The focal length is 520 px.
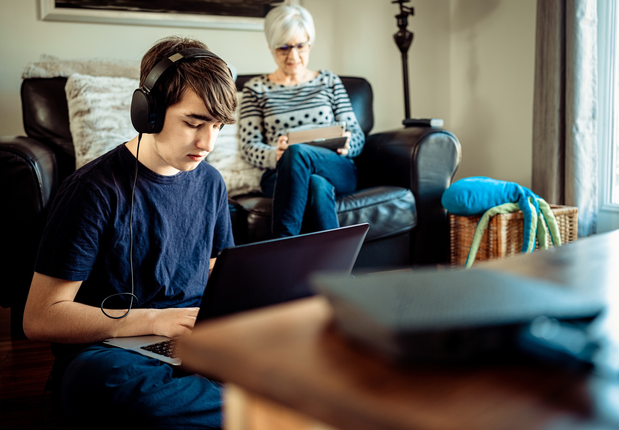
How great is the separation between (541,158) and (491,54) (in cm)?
90

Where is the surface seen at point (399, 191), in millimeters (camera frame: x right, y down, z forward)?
(357, -95, 2064)

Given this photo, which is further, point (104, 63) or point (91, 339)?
point (104, 63)

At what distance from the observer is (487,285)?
1.10 feet

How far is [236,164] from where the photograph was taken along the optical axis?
2.30m

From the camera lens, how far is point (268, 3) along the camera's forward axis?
287 centimetres

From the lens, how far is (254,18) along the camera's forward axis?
2.85 metres

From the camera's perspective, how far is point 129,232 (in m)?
0.99

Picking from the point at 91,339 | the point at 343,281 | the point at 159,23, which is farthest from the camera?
the point at 159,23

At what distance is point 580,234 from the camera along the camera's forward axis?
2408 mm

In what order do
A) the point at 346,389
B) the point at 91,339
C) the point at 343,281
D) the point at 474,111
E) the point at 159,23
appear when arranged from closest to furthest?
the point at 346,389
the point at 343,281
the point at 91,339
the point at 159,23
the point at 474,111

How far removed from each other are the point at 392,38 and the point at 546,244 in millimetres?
1798

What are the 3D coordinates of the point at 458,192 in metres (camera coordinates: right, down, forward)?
(0.59, -0.09, 2.05)

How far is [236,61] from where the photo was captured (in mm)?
2869

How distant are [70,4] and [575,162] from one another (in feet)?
8.29

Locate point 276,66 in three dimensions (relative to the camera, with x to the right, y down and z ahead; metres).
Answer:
(-0.19, -0.86, 2.98)

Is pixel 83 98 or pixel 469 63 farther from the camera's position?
pixel 469 63

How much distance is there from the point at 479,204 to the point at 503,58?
4.64ft

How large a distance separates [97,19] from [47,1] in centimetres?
23

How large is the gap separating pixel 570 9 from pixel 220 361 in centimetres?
262

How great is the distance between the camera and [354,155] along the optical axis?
2.27m

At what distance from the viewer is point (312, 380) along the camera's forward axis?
0.29 metres

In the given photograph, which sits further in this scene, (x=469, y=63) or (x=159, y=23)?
(x=469, y=63)
